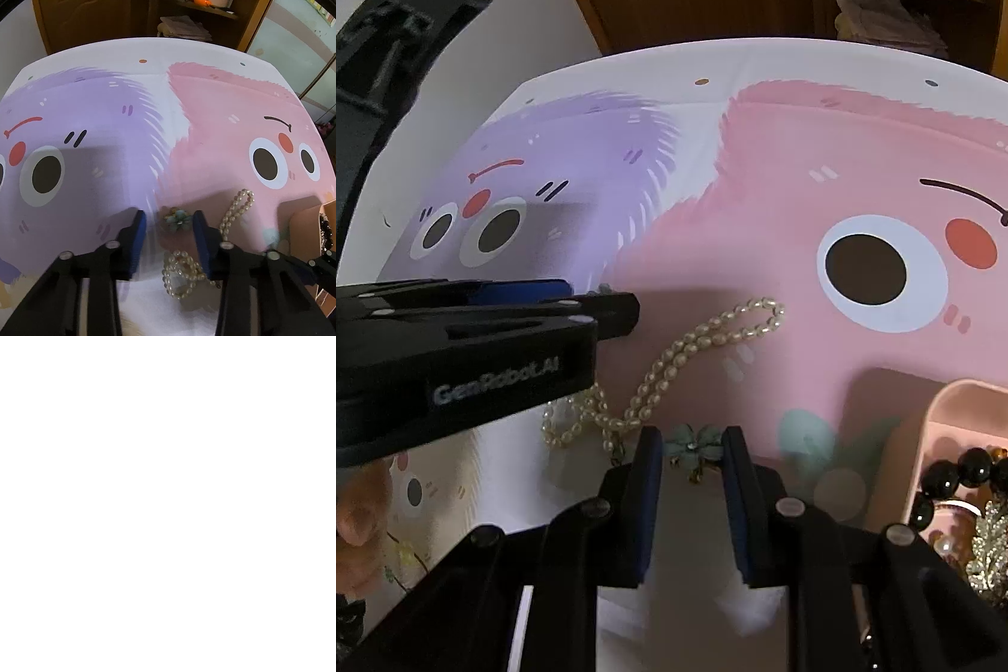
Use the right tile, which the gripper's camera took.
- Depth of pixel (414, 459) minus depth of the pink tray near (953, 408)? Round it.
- 0.09 m
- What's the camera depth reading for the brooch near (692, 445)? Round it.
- 0.12 m
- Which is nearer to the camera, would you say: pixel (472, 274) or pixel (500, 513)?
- Pixel (500, 513)
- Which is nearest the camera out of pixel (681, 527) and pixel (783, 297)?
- Pixel (681, 527)
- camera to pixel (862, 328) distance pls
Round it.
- 0.15 m
